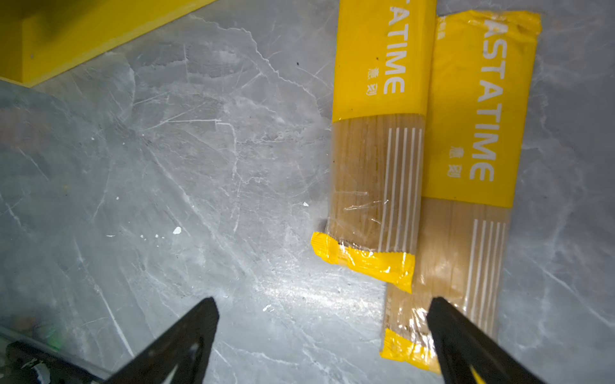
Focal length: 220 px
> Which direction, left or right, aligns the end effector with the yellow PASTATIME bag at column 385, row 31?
right
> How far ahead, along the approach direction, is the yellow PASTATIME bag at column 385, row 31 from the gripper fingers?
14.8 cm
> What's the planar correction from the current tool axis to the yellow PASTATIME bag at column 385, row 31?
right 5.4 cm, then up 11.4 cm
